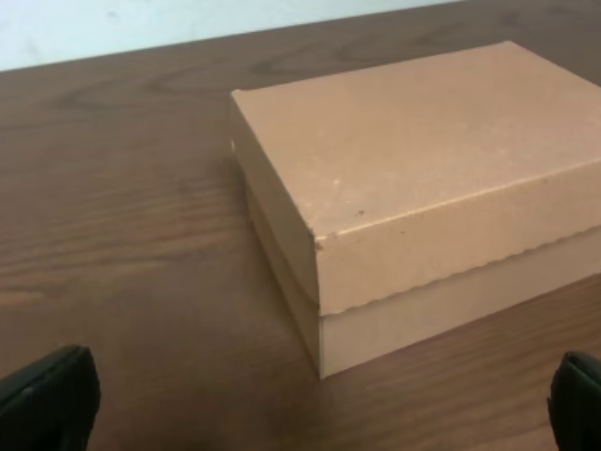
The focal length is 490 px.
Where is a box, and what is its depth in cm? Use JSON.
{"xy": [454, 171], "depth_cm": 22.1}
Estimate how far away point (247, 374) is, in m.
0.258
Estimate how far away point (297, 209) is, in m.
0.203
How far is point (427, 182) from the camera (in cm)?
21.5
